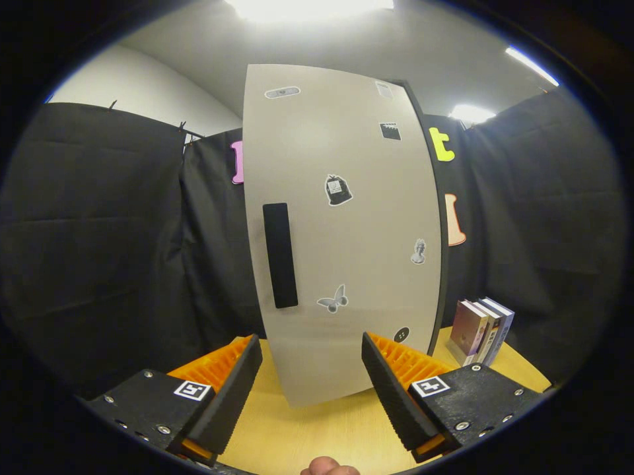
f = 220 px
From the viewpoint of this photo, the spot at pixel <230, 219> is 1028 mm away.
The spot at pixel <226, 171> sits 1071 mm from the camera.
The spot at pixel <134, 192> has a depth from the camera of 733 mm.
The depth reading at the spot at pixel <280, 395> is 475 mm.
